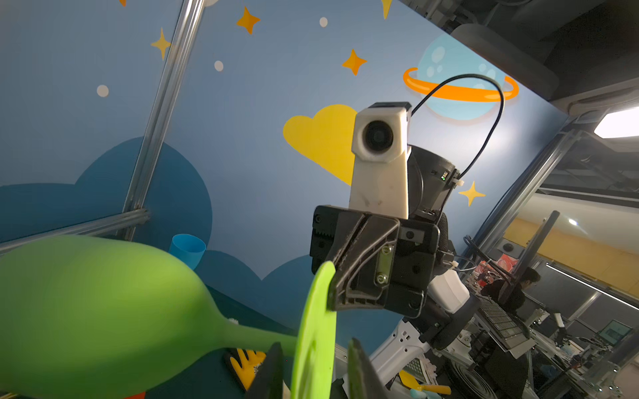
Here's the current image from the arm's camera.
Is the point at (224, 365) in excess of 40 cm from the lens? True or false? True.
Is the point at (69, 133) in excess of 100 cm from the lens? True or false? False.
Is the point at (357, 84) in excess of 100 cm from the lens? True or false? False.
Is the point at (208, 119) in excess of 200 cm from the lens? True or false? False.
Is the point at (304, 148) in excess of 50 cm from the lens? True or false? True.
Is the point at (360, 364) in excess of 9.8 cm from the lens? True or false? False.
